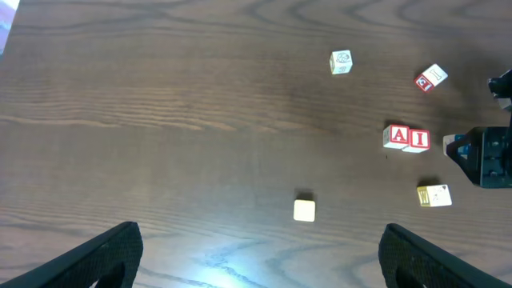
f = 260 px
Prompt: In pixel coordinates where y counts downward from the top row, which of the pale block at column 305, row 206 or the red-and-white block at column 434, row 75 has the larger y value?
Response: The pale block.

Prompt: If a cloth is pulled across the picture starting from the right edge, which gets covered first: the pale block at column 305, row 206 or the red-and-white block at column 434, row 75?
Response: The red-and-white block.

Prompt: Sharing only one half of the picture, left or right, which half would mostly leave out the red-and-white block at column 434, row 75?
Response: Left.

